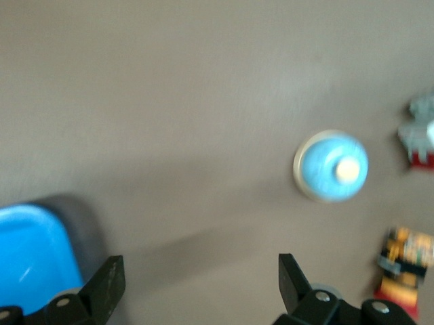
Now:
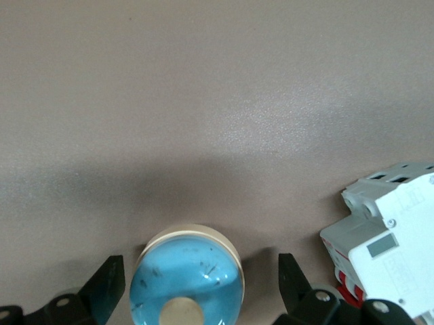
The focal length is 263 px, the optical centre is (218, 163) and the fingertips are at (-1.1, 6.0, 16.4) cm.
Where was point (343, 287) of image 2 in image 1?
[415, 163]
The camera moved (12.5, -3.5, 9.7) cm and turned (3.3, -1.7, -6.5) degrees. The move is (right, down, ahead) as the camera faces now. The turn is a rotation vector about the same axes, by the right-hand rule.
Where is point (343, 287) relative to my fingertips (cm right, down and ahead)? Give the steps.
In image 1: (415, 163)
Lens distortion: small
Without the rotation = (415, 163) rotated by (-3.3, 1.7, 6.5) degrees = (426, 202)
Disparity in y = 202 - 287 = -85 px
Pixels from centre = 202 - 163 = 39 px
Depth = (focal length × move down - pixels from centre × move ahead) / disparity = (263 × (-3.5) - 39 × 9.7) / (-85) = (-920.5 - 378.3) / (-85) = -1298.8 / (-85) = 15.3 cm
Right of the camera = (x - centre x) × depth / focal length = (343 - 218) × 15.3 / 263 = 7.3 cm
Down from the camera = (y - centre y) × depth / focal length = (287 - 163) × 15.3 / 263 = 7.2 cm
Offset = (right, down, depth) - fingertips = (7.3, 7.2, 15.3) - (-1.1, 6.0, 16.4) = (8.4, 1.2, -1.1) cm
Would the fingertips close on that exact spot? no
